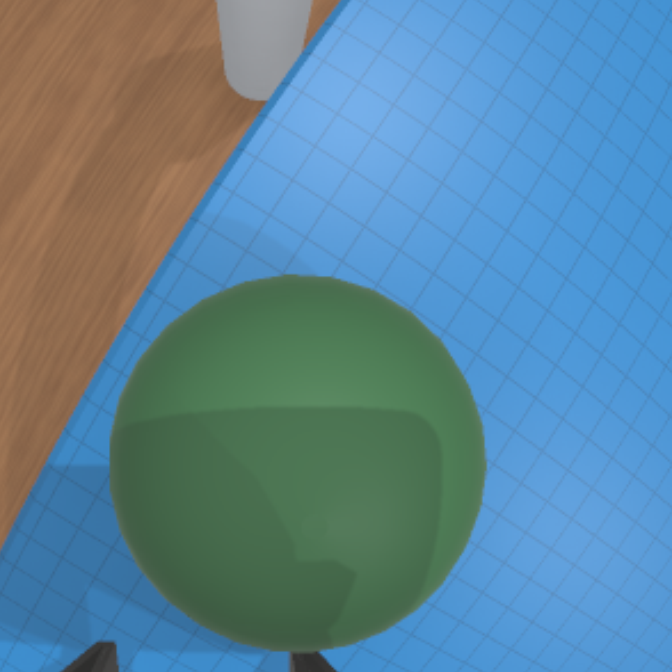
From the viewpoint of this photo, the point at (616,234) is 0.131 metres away.
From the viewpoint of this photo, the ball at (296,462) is 0.067 metres away.
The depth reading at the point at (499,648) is 0.133 metres.
